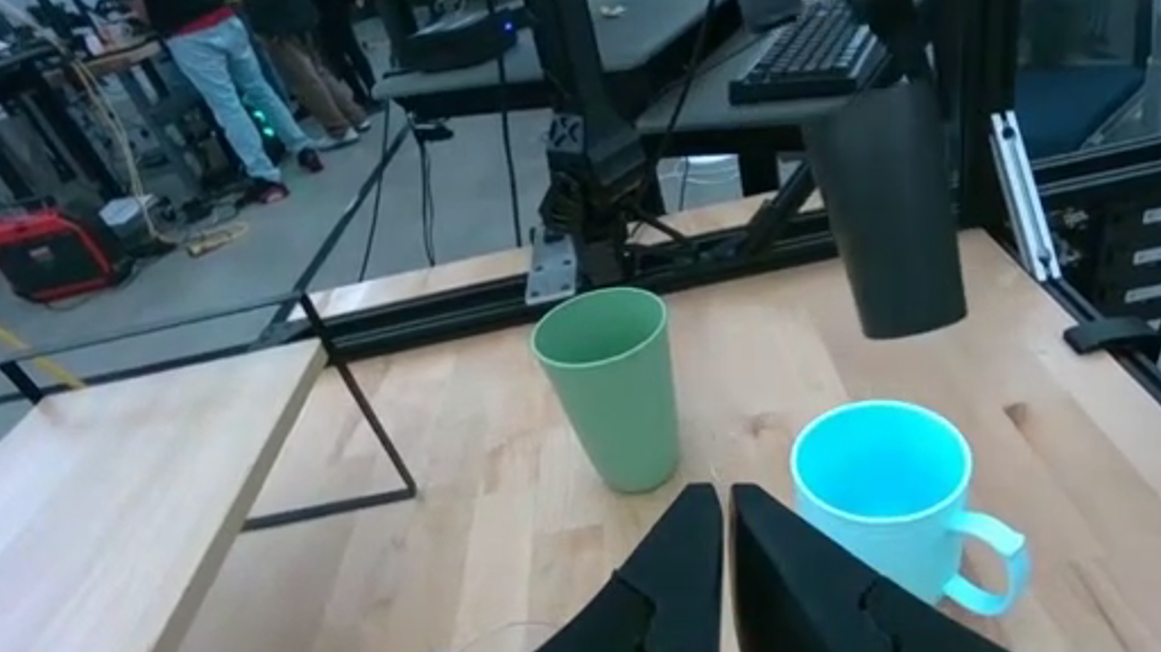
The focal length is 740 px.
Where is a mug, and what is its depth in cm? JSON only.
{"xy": [881, 453], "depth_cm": 40.1}
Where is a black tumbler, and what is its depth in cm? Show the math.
Pixel: (874, 141)
Endpoints: (863, 94), (923, 331)
Apparent size = sqrt((923 - 863)^2 + (331 - 94)^2) = 244 px
Actual size: about 13.1 cm
Depth = focal length * actual size / apparent size = 740 * 13.1 / 244 = 39.7 cm
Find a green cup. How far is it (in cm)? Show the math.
Pixel: (598, 340)
Endpoints: (596, 289), (614, 488)
Apparent size = sqrt((614 - 596)^2 + (488 - 289)^2) = 200 px
Actual size: about 13.5 cm
Depth = focal length * actual size / apparent size = 740 * 13.5 / 200 = 50.0 cm
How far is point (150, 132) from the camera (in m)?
3.907
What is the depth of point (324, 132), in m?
4.489
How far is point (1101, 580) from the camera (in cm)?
38.4
